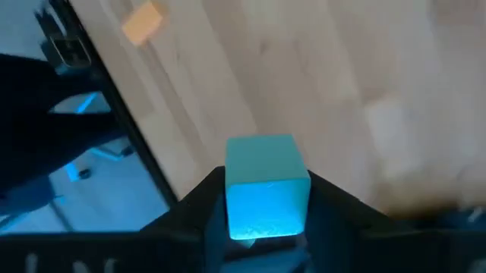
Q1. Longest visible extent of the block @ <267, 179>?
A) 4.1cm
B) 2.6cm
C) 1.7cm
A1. A

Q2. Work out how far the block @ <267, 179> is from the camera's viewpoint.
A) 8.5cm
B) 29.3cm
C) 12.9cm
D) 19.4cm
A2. A

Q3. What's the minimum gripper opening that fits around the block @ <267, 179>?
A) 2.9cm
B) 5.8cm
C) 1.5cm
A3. A

